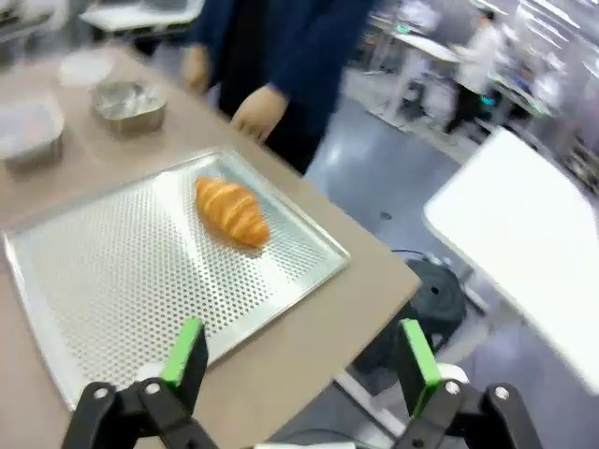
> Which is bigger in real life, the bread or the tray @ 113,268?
the tray
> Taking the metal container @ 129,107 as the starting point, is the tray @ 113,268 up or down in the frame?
down
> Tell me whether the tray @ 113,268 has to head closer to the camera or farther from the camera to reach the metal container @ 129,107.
farther
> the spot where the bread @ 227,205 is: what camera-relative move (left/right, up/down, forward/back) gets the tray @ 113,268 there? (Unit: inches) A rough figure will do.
5 inches right; 3 inches up; 3 inches forward
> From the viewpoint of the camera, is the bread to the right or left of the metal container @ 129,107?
right
